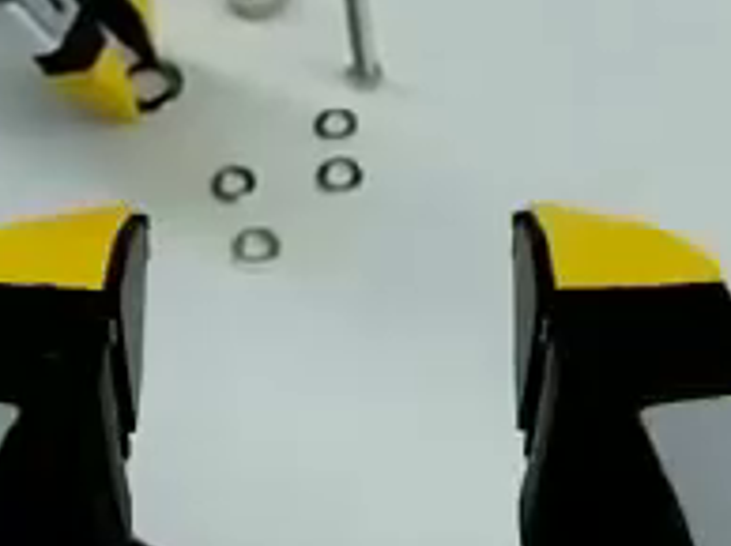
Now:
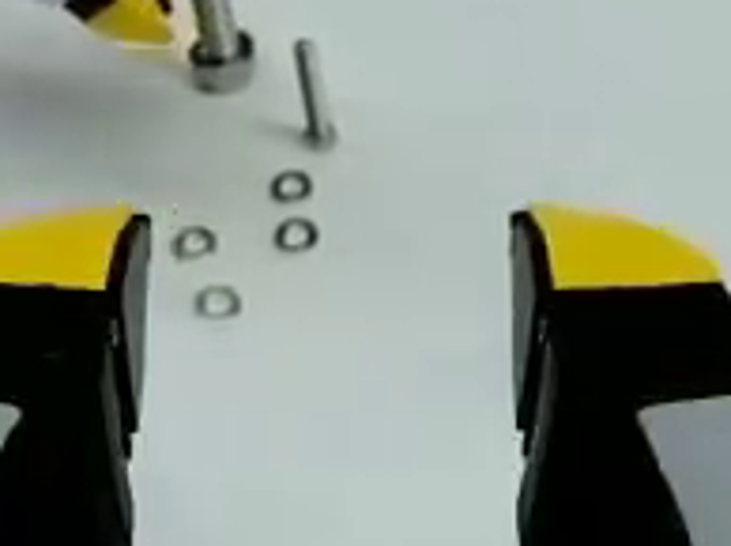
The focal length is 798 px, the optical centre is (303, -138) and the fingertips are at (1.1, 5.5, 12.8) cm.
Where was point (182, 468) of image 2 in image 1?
[210, 416]
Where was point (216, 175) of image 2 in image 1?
[256, 110]
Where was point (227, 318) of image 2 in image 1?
[264, 262]
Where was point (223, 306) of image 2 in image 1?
[260, 249]
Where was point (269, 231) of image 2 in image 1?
[311, 170]
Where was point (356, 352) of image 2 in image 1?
[392, 301]
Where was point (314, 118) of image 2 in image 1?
[360, 55]
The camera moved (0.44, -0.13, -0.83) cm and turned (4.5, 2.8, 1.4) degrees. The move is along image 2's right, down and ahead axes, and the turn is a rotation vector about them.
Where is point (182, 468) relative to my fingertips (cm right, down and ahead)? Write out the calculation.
Match in image 1: (210, 416)
Lens distortion: too large to triangulate
Depth ≈ 21.8 cm
Right of the camera ≈ -4.3 cm
Down from the camera ≈ 21.4 cm
Offset = (right, down, depth) − fingertips = (-4.3, 21.4, 21.8) − (1.1, 5.5, 12.8) = (-5.4, 15.9, 9.0) cm
If I closed now, would that point be between the fingertips? no
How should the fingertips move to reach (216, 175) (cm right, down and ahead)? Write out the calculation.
Match in image 1: (256, 110)
Lens distortion: too large to triangulate
Depth ≈ 35.1 cm
Right of the camera ≈ -4.1 cm
Down from the camera ≈ 14.7 cm
Offset = (right, down, depth) − fingertips = (-4.1, 14.7, 35.1) − (1.1, 5.5, 12.8) = (-5.2, 9.2, 22.3) cm
If I closed now, would that point be between the fingertips? no
